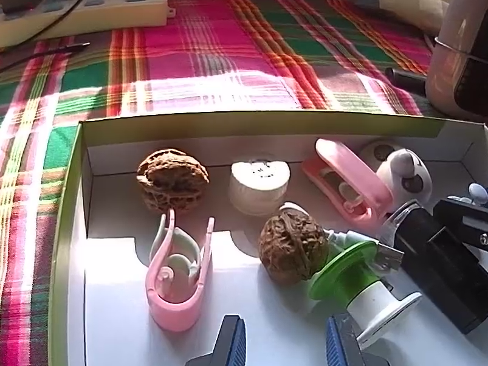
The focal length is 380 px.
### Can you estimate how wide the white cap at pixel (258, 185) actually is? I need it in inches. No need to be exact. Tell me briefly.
roughly 1 inch

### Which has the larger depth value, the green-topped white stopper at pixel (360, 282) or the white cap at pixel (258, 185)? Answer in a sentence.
The white cap, it's more distant.

